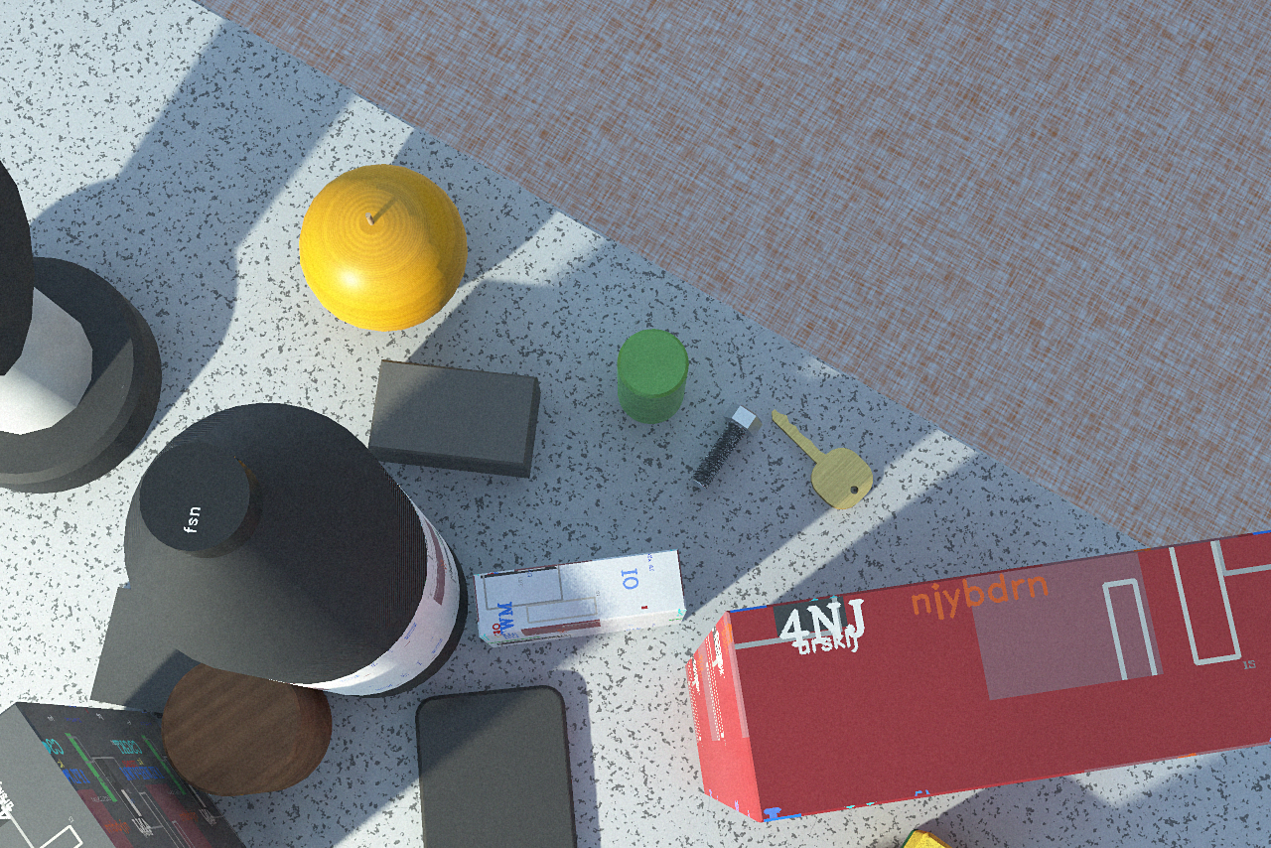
How far apart are the block at <455, 418> and the key at <831, 469> in real space, point to point? A rough figure will do.
7 in
If I'm looking through this camera, how far away is the box at <986, 678>? A rough figure will do.
17 in
Tell me: pixel <765, 213> or the block at <455, 418>, which is nearer the camera?
the block at <455, 418>
Give me the range from the camera to the bottle at <292, 556>. A rough figure will do.
18 in
Determine whether the key at <831, 469> is positioned at a distance of less than 67 in from the camera. (yes/no)
yes
For this image, determine the depth of pixel <122, 751>. A rough figure will do.
25 in
Taking depth into account, what's the distance between the bottle at <292, 556> and pixel <122, 751>? A rough figure will do.
9 in
Looking at this photo, is pixel <668, 398> or pixel <542, 0> farther from where the picture was taken?
pixel <542, 0>
